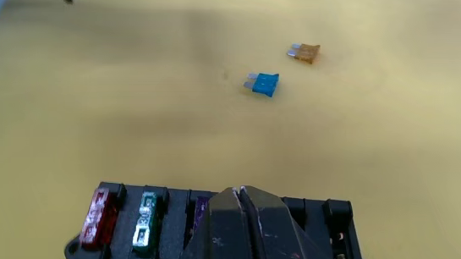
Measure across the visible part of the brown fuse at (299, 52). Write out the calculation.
Actual span ~ 2.0 cm
Edge pixels: (287, 52), (318, 54)
Span in the image = sqrt((318 - 287)**2 + (54 - 52)**2) = 31 px
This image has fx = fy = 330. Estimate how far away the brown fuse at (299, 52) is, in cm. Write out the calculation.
Distance = focal length * actual span / span in the image = 330 * 2.0 / 31 = 21.3 cm
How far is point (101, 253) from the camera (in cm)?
10.1
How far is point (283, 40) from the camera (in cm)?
22.6
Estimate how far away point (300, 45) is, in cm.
22.0
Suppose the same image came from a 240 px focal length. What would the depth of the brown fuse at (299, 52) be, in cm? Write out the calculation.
Distance = focal length * actual span / span in the image = 240 * 2.0 / 31 = 15.5 cm
